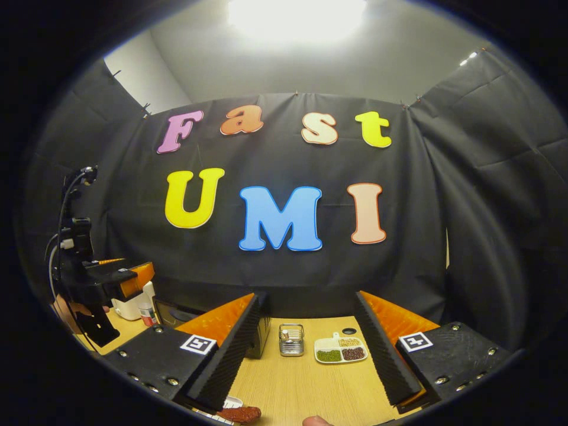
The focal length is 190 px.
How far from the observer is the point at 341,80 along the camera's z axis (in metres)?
1.51

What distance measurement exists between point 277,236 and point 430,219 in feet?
2.30

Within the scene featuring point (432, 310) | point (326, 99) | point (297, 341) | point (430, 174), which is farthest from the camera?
point (326, 99)

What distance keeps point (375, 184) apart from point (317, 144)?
0.34 metres

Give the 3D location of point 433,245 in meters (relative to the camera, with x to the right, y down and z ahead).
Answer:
(0.672, 0.164, 0.648)

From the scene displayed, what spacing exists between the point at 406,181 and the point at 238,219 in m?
0.80

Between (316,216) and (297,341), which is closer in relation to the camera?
(297,341)

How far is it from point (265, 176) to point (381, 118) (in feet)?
2.54

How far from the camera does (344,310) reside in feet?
2.20

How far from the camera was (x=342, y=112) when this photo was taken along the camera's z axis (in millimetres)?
884

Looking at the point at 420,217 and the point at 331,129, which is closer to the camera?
the point at 420,217

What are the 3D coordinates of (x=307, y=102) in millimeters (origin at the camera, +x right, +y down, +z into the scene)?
(115, -727, 914)

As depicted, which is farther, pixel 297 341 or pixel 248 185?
pixel 248 185

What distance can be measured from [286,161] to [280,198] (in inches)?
7.64

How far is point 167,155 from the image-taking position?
2.854 ft

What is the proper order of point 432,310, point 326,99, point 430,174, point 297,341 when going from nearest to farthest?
1. point 297,341
2. point 432,310
3. point 430,174
4. point 326,99

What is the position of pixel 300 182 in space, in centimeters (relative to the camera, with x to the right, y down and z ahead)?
(6.8, -14.7, 79.2)

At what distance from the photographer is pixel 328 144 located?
0.83 metres

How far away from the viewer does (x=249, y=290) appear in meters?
0.72

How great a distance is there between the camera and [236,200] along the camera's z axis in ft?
2.61

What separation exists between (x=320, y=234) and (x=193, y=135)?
890 mm

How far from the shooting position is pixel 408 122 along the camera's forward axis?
0.83 metres

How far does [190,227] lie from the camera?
78.7 centimetres
